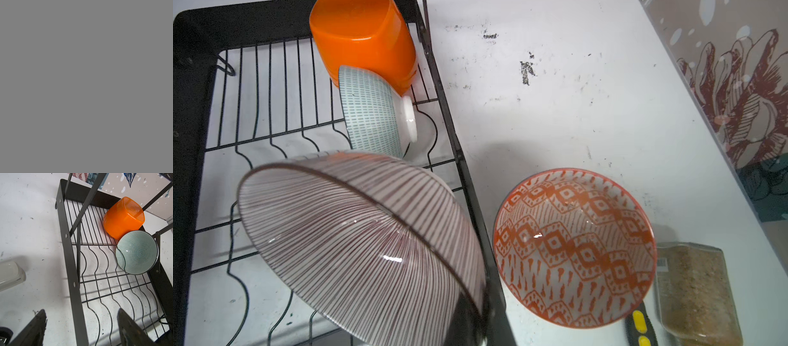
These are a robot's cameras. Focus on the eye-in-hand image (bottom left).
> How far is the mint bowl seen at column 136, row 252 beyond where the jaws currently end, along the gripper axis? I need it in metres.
Around 0.192 m forward.
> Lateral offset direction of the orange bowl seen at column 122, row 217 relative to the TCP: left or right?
Right for the orange bowl seen at column 122, row 217.
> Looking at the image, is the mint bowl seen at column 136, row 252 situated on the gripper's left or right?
My answer: right.
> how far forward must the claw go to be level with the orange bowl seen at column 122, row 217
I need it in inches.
Close to 9.0 in.
